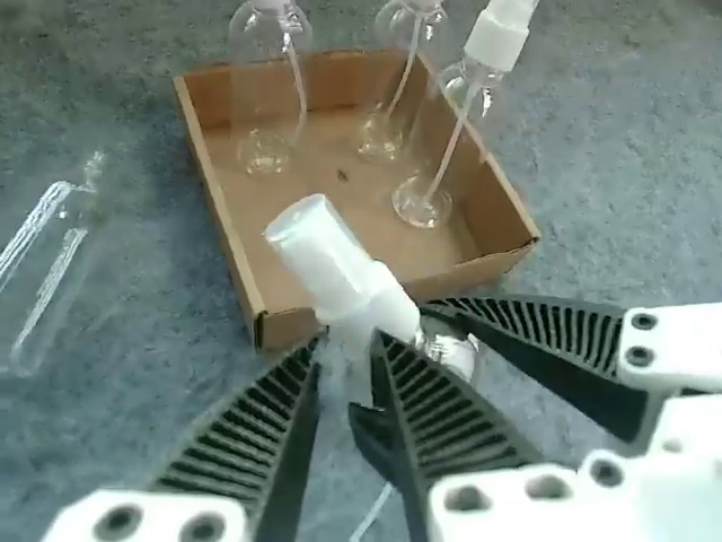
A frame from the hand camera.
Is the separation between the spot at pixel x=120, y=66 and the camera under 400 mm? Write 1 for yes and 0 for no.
1
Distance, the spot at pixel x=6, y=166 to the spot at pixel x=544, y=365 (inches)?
approx. 11.0 in
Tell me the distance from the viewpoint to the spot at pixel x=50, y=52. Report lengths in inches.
approx. 12.0 in
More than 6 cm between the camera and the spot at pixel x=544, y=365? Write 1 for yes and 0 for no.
1
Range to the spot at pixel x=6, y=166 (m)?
approx. 0.266 m
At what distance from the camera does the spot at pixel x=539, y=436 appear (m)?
approx. 0.247 m
